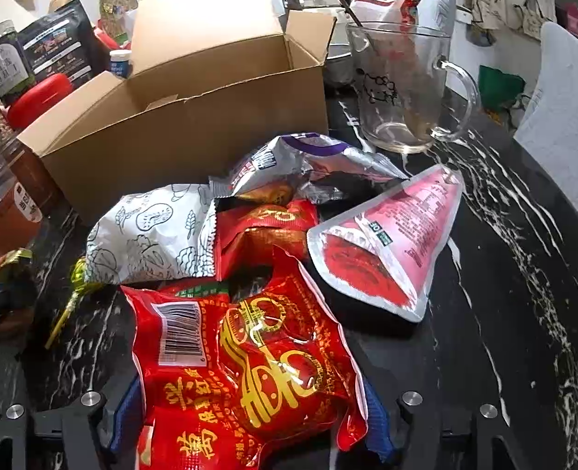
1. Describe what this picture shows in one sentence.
A gripper is at a shiny red packet on a black marbled countertop, with other colorful packets, an open cardboard box and a clear glass mug behind it.
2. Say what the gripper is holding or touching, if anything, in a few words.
A shiny red packet with gold writing
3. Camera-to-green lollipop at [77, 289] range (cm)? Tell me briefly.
Looks like 15.0 centimeters.
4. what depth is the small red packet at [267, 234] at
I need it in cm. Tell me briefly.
14.8 centimeters.
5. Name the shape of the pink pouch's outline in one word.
Triangular
